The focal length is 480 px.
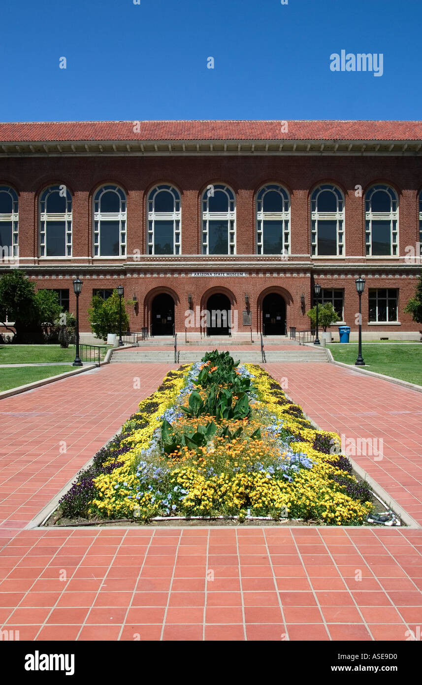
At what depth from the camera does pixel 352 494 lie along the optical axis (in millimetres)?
5363

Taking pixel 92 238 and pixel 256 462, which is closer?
pixel 256 462

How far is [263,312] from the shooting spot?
3603 cm

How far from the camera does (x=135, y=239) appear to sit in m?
35.2

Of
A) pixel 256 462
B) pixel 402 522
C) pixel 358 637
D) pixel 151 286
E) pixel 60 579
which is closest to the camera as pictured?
pixel 358 637

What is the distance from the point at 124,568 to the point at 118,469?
6.44 feet

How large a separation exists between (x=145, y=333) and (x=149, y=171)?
1187cm

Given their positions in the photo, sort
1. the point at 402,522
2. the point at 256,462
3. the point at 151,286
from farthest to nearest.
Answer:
the point at 151,286 > the point at 256,462 > the point at 402,522

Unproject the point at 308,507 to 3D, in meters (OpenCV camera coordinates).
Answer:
(1.02, 1.73, 5.04)

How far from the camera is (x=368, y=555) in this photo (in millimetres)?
4234

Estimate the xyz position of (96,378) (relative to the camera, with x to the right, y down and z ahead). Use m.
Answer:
(-4.09, 1.27, 17.08)

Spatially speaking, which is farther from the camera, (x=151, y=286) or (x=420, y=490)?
(x=151, y=286)

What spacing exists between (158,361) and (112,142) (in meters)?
18.9

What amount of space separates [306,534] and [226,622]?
160 centimetres

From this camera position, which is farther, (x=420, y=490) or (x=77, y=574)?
(x=420, y=490)

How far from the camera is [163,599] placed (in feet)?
11.7

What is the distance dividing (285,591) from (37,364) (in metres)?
19.4

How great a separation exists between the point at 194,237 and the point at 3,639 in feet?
109

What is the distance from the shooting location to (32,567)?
4055mm

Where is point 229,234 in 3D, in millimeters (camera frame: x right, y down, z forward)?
(1379, -7929, 35344)

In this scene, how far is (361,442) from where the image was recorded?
7828mm

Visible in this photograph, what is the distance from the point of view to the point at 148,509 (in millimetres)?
5086

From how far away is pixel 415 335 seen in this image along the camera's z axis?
35594 mm
